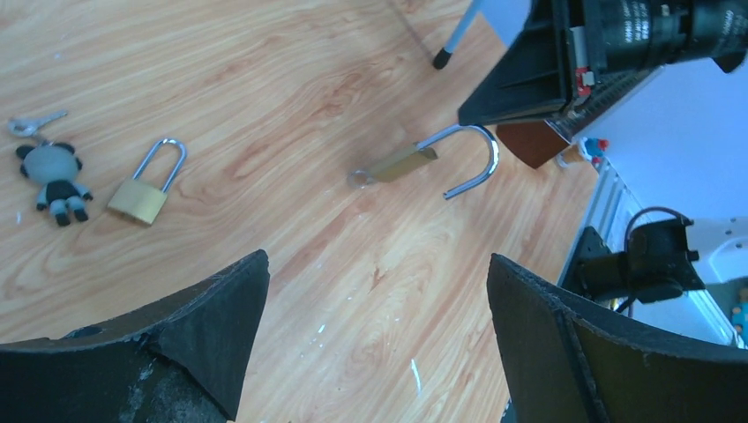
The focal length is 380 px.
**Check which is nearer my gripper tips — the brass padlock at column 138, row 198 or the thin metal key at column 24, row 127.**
the brass padlock

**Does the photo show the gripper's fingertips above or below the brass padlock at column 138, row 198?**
below

